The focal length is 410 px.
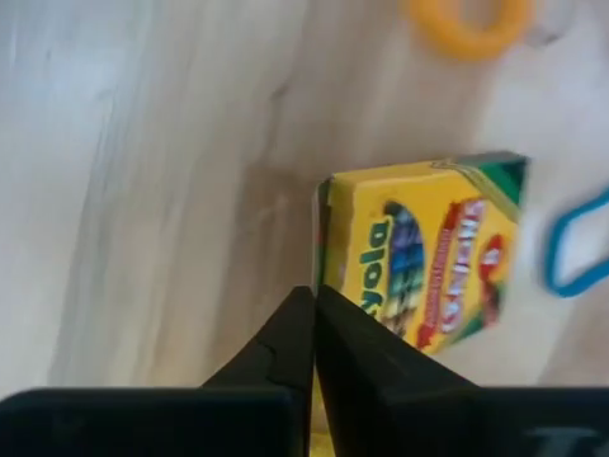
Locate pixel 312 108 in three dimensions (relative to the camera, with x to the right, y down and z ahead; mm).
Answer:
(3, -42, 143)

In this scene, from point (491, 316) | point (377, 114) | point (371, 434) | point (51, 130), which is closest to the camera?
point (371, 434)

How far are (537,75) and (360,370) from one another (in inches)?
5.95

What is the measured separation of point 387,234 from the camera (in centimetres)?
13.4

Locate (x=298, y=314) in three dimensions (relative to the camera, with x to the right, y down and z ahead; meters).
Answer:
(-0.001, 0.018, 0.086)

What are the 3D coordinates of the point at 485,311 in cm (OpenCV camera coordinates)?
(7.5, 3.5, 17.4)

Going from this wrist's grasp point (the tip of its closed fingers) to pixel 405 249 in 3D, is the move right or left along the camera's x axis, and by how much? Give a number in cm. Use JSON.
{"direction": "right", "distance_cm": 3.1}

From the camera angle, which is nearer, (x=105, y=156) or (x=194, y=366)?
(x=105, y=156)

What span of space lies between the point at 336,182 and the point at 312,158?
0.023 meters

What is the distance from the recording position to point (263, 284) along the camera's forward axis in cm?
15.5

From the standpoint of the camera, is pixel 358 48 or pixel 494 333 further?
pixel 494 333

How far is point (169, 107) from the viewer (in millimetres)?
130

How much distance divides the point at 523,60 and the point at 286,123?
9.5 centimetres

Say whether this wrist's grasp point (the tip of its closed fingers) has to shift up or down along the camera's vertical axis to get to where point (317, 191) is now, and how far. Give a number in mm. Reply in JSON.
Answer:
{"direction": "up", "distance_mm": 33}

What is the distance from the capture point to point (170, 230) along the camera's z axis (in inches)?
5.53

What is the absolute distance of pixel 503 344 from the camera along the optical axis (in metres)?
0.196

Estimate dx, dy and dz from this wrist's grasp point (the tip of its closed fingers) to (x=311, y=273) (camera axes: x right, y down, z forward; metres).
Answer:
(-0.001, -0.003, 0.046)

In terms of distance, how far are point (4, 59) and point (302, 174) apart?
9.8cm

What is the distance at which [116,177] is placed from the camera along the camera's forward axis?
131 millimetres

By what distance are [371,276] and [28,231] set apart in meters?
0.113

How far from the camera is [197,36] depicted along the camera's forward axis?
127 millimetres

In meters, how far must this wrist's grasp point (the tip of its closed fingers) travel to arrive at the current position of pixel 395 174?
0.054

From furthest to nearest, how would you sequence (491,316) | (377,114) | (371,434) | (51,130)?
(491,316), (377,114), (51,130), (371,434)

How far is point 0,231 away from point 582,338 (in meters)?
0.255

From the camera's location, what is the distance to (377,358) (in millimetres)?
67

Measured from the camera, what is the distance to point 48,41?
11.6cm
